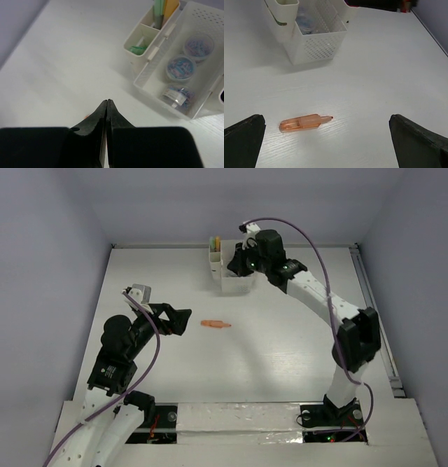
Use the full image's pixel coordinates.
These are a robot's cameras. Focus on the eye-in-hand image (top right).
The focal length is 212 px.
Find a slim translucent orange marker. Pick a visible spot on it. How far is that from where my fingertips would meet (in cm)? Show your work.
Where the fingertips would meet: at (326, 118), depth ≈ 14.9 cm
Slim translucent orange marker: at (305, 123), depth ≈ 43.0 cm
Ahead = object depth − fingertip depth = 43.0 − 14.9 = 28.1 cm
Right of the fingertips ≈ -5.4 cm
Down from the fingertips ≈ 4.1 cm
Straight-line distance = √(ahead² + right² + down²) = √(28.1² + (-5.4)² + 4.1²) = 28.9 cm
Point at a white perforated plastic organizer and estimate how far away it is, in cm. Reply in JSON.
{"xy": [314, 49], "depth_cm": 48.8}
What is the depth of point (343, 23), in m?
0.498
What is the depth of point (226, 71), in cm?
44.0
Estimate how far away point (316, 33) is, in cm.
56.5
